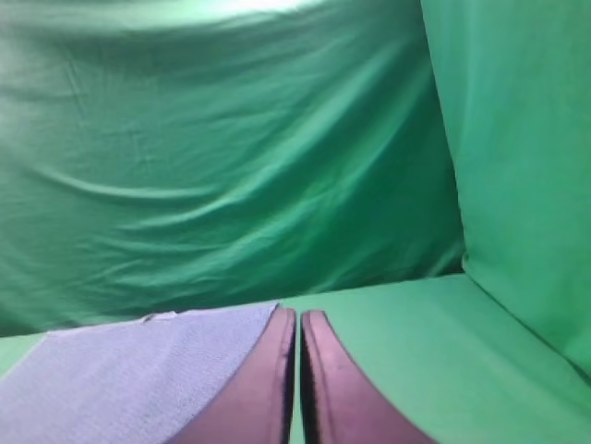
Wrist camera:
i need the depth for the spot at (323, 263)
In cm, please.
Estimated at 77 centimetres.
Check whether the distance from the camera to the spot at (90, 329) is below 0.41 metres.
No
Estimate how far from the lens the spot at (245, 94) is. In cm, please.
About 73 centimetres from the camera.
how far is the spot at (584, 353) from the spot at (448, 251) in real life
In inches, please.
Close to 12 inches.
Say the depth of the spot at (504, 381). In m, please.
Maybe 0.49 metres.
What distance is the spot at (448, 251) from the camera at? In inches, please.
It's 30 inches away.
